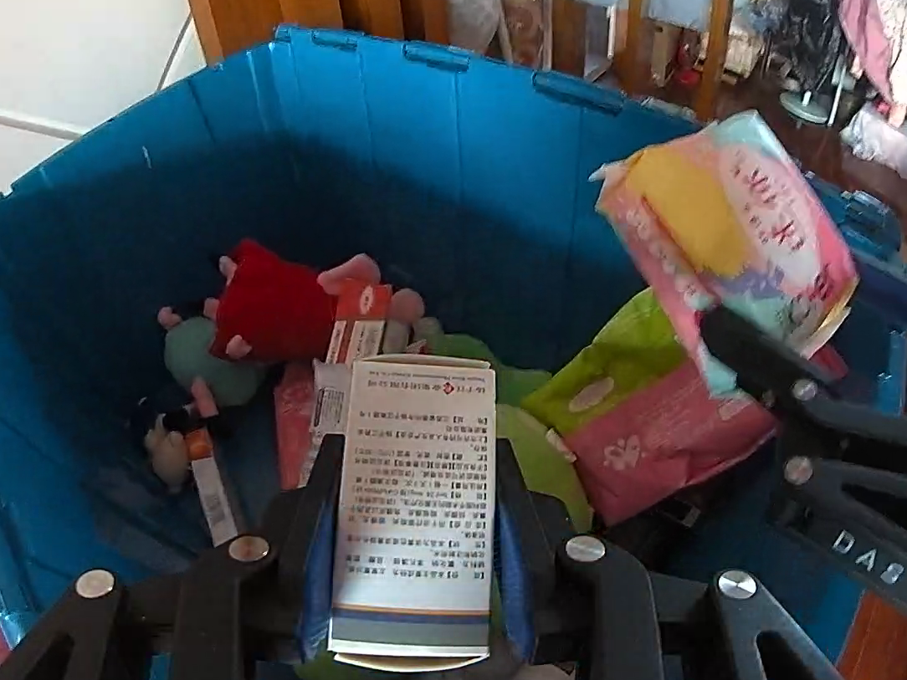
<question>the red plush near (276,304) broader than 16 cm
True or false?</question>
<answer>false</answer>
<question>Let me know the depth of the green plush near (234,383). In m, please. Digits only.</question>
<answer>0.463</answer>
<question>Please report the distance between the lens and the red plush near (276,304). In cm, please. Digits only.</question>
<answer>41.4</answer>
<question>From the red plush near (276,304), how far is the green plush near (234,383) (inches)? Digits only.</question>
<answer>4.1</answer>
